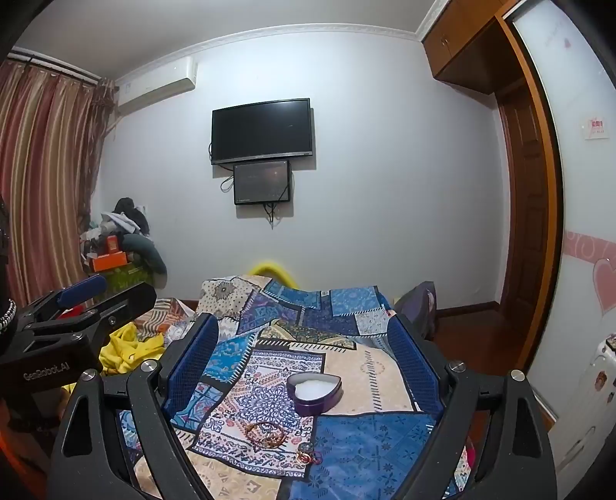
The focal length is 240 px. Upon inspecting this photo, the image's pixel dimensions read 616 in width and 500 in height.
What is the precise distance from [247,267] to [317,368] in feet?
4.377

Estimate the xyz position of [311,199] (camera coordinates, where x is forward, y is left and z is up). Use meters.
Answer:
(1.601, -0.078, 0.377)

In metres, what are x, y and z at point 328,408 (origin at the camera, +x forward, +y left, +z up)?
(0.335, -0.047, -0.256)

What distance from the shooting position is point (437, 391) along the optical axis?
0.065 meters

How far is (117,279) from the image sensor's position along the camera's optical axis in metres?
1.327

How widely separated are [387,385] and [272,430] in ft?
0.750

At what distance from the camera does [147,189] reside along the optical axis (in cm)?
165.6

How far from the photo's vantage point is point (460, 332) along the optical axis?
4.791 feet

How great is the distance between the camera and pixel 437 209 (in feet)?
5.084

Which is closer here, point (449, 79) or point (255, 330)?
point (255, 330)

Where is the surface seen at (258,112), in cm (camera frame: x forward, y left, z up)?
(143.5, 28.8, 98.9)

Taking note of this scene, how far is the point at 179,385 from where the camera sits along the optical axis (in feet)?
0.229

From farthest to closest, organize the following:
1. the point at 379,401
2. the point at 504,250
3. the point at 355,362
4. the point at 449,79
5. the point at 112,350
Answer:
the point at 504,250 → the point at 449,79 → the point at 112,350 → the point at 355,362 → the point at 379,401

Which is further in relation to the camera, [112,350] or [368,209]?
[368,209]

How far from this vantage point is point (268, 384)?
0.425 m

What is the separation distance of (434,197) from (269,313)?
146.7 centimetres

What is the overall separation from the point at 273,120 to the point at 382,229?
1.078 meters

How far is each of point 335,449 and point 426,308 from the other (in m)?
1.389

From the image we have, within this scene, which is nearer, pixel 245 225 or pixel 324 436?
pixel 324 436

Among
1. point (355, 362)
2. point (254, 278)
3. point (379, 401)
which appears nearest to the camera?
point (379, 401)

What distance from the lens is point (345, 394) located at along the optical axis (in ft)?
1.237

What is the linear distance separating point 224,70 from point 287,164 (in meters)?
1.054

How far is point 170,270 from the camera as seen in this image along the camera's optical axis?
1770 millimetres
